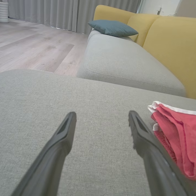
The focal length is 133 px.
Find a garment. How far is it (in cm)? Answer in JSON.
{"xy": [188, 136], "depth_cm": 19.1}
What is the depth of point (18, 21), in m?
2.971
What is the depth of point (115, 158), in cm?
20.9
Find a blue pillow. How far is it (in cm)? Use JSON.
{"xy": [112, 27], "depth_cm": 154.0}
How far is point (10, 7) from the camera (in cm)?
303.7
